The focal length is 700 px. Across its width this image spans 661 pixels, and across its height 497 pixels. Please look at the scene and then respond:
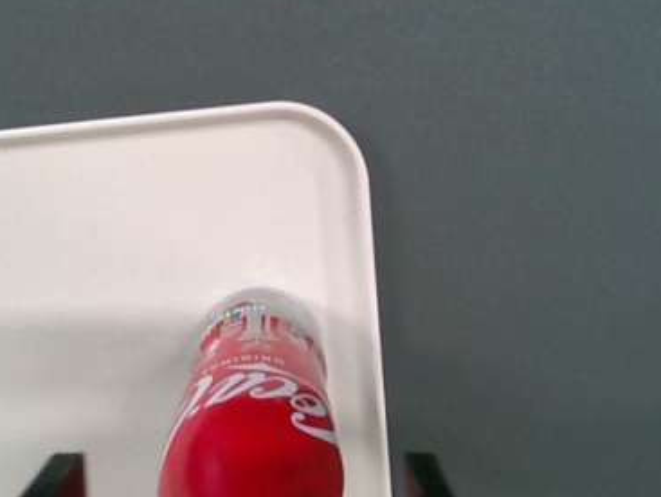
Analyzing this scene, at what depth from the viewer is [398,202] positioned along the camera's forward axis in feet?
0.941

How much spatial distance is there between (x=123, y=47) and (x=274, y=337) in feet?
0.422

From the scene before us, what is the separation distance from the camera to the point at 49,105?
26.4cm

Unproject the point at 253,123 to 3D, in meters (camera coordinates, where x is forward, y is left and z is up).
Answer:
(0.273, 0.031, 0.050)

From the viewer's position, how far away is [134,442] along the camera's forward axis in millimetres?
293

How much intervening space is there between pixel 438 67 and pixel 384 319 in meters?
0.105

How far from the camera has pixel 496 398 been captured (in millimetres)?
308

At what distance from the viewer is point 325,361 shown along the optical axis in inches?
11.50

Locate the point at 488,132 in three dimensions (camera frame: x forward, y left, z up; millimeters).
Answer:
(285, -63, 47)

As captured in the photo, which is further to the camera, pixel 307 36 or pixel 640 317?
pixel 640 317

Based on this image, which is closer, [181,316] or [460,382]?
[181,316]

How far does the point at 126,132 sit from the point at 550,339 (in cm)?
19.7

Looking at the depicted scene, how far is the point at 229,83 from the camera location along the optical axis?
0.270 metres

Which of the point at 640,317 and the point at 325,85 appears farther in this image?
the point at 640,317

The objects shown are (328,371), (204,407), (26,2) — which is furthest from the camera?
(328,371)

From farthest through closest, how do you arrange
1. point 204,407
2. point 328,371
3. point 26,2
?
point 328,371 > point 26,2 > point 204,407

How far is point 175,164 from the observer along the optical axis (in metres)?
0.273

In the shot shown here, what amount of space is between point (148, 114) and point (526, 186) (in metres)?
0.156

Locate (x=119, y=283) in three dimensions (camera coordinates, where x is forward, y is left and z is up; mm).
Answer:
(280, 87, -14)

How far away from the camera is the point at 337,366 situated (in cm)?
29.5

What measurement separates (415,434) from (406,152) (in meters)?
0.123

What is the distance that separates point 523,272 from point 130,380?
171 millimetres

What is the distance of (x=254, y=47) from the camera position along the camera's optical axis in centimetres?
26.8
